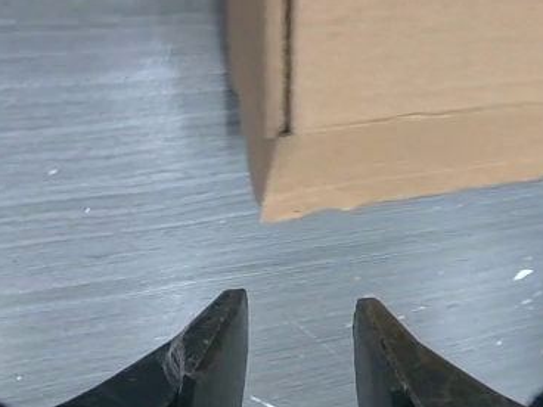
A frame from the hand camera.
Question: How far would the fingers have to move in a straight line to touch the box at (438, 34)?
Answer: Close to 90 mm.

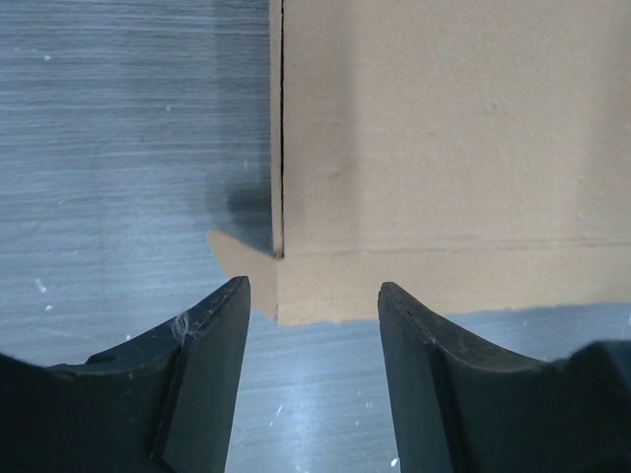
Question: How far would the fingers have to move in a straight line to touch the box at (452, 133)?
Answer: Close to 109 mm.

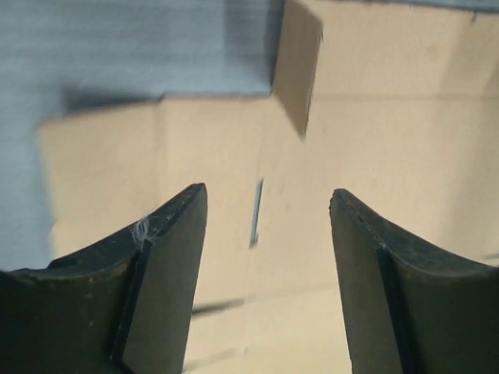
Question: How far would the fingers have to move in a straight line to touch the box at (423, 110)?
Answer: Close to 167 mm.

